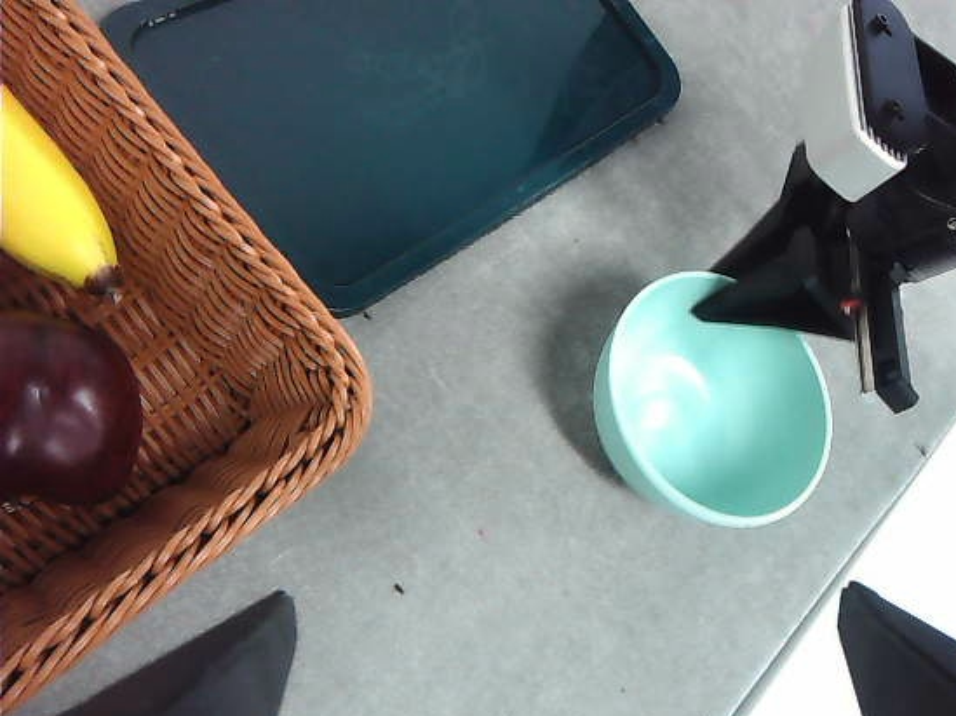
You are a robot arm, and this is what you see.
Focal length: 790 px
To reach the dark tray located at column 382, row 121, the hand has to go left.
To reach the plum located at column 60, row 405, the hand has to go left.
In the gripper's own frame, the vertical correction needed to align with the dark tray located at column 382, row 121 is 7 cm up.
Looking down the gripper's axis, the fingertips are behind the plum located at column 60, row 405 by 12 cm.
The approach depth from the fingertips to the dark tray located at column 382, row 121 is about 31 cm.
